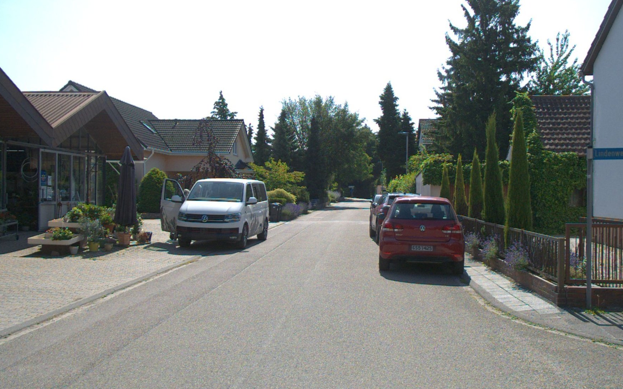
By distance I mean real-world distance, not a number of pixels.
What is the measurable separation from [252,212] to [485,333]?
36.6 ft

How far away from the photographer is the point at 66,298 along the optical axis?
8.92 metres

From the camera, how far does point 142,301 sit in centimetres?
863

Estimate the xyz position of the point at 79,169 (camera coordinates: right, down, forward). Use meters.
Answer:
(-9.20, -0.97, 22.82)

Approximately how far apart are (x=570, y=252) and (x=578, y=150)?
1390cm

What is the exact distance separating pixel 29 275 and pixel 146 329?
538cm

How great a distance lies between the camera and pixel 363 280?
33.8ft

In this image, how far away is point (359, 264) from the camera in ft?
41.2

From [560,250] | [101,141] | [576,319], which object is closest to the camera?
[576,319]

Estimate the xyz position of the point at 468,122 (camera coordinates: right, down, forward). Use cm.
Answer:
(1304, -569, 4724)

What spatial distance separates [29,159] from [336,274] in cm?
1699

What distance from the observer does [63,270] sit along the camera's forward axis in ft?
38.8

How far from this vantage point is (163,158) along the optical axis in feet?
128

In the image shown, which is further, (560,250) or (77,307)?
(560,250)

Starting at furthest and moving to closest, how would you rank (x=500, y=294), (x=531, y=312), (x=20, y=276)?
1. (x=20, y=276)
2. (x=500, y=294)
3. (x=531, y=312)

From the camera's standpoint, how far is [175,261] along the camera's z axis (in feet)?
44.3

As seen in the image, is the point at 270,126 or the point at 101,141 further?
the point at 270,126

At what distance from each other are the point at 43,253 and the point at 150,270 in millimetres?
4024

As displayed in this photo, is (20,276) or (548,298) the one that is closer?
(548,298)

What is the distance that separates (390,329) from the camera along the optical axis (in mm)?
6742

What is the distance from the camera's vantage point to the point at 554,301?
325 inches

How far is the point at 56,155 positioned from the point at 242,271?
35.5ft

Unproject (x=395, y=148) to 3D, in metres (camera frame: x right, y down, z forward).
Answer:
(8.80, -4.54, 59.56)
